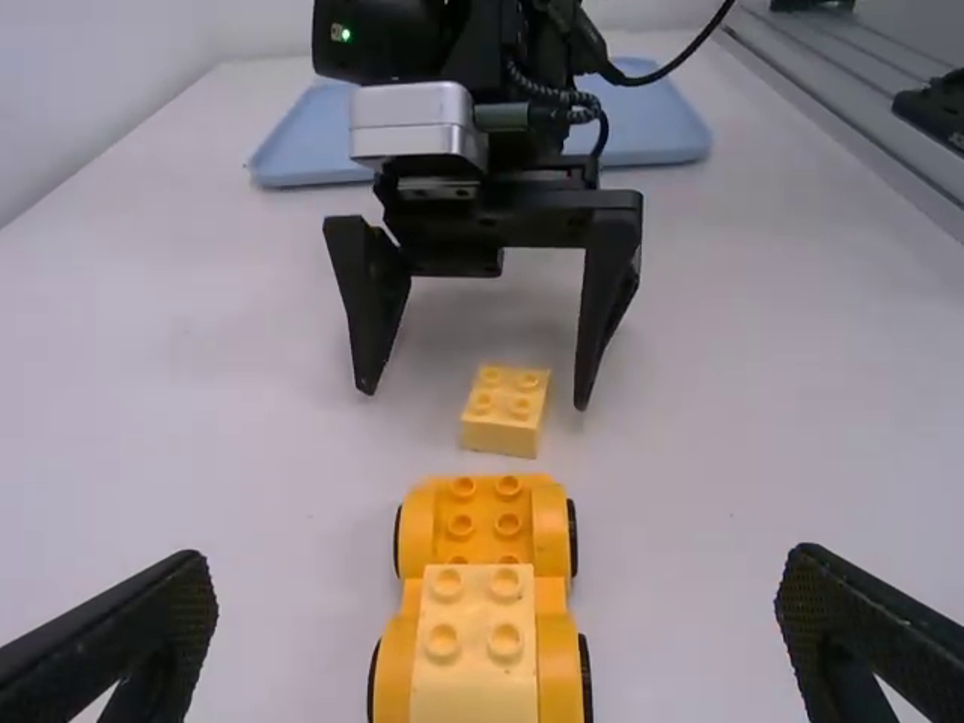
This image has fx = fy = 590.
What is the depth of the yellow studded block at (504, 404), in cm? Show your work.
Physical size ≈ 3.7 cm
Opposite edges: (497, 452), (510, 368)
Size in pixels = √((510 - 497)² + (452 - 368)²) = 85 px
Depth = focal length × physical size / size in pixels = 590 × 3.7 / 85 = 25.7 cm
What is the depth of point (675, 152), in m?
0.458
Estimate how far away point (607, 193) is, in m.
0.236
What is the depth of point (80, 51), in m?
0.567
